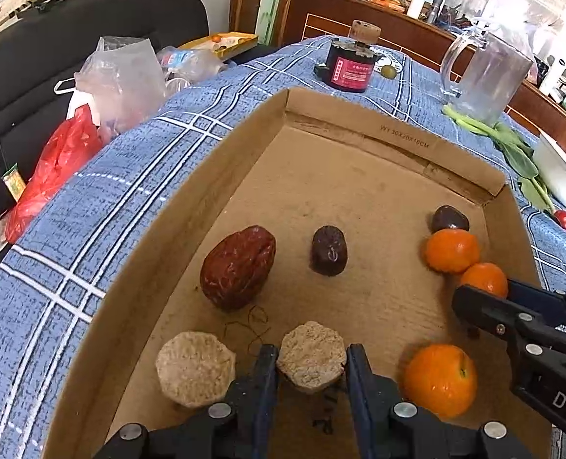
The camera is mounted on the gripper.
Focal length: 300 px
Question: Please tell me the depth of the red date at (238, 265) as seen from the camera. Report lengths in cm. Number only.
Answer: 12.7

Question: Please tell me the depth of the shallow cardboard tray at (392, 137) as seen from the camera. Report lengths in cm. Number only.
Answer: 22.3

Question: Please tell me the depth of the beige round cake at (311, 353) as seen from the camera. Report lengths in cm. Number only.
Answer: 10.5

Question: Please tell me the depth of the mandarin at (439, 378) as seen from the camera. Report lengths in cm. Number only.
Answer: 9.8

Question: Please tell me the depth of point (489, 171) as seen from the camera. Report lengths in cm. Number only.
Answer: 20.5

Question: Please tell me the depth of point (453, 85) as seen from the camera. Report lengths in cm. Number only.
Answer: 36.5

